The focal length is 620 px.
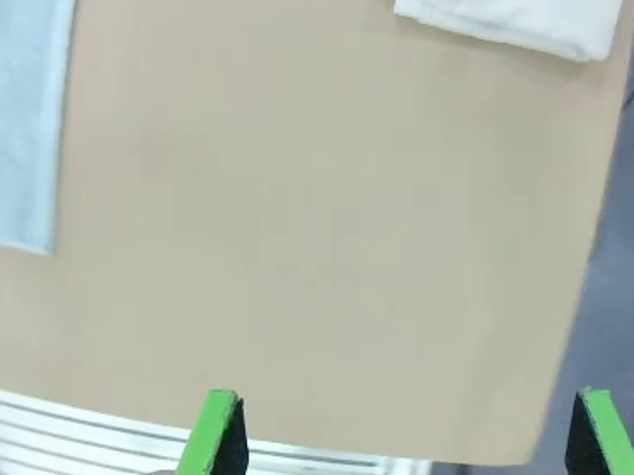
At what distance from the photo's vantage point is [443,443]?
20.50 inches

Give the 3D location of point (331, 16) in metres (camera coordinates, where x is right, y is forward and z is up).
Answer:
(0.008, 0.442, 0.165)

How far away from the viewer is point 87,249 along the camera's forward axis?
1.635ft

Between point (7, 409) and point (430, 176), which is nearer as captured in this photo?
point (430, 176)

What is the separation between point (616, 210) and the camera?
4.450ft

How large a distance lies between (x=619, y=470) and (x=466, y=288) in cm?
39.4

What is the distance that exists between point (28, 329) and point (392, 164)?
1.165 feet

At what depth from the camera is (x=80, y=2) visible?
0.451m

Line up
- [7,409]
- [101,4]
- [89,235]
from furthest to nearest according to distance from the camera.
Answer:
[7,409] → [89,235] → [101,4]

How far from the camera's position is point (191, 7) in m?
0.447

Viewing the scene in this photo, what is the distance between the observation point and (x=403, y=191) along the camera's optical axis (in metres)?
0.469

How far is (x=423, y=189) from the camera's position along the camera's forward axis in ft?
1.537

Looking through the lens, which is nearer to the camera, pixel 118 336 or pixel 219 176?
pixel 219 176

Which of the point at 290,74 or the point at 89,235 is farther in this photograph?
the point at 89,235

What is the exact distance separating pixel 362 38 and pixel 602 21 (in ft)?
0.584

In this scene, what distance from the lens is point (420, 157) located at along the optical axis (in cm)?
46.2

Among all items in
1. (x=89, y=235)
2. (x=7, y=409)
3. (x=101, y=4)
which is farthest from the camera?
(x=7, y=409)

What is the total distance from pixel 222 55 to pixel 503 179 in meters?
0.236

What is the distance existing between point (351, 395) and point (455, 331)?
0.104 meters

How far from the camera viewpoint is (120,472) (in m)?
0.717

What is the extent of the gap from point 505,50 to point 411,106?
84mm

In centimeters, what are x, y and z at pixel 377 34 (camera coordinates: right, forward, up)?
(4.3, 44.3, 15.1)

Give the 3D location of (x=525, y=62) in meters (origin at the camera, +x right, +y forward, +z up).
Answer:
(0.156, 0.439, 0.135)
